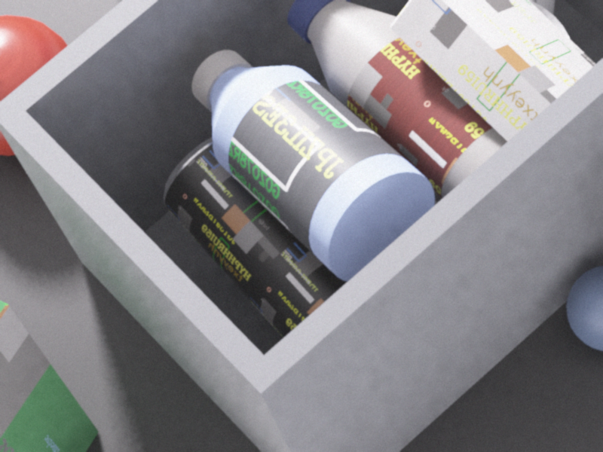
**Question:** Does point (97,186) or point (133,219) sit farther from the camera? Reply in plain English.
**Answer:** Depth comparison of point (97,186) and point (133,219): the farther is point (133,219).

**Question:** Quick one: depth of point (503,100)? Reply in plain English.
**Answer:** Point (503,100) sits 41.5 inches from the camera.

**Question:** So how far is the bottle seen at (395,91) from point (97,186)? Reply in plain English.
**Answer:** distance from the bottle seen at (395,91) to point (97,186) is roughly 5.8 inches

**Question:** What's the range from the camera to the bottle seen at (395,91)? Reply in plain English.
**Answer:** The depth at the bottle seen at (395,91) is 42.6 inches.

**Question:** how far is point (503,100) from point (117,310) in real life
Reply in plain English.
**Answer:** Measured point to point, point (117,310) and point (503,100) are 10.5 inches apart.

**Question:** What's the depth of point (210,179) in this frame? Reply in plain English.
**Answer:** Point (210,179) lies at roughly 44.1 inches from the camera.

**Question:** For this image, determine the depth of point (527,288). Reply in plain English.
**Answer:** The distance between the lens and point (527,288) is 44.2 inches.

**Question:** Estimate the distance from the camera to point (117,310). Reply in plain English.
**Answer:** The estimated depth of point (117,310) from the camera is 47.7 inches.

